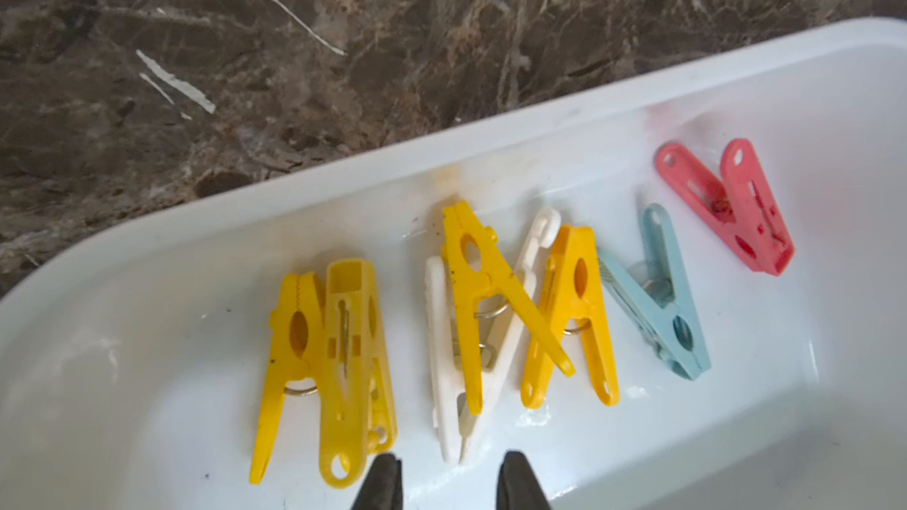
If the robot's rightward approach in the camera view was meant to end in line with the yellow clothespin located at [573, 286], which error did it make, overshot or stopped short? stopped short
Sideways bump of the yellow clothespin located at [573, 286] with the gripper: trailing edge is right or left, camera view? left
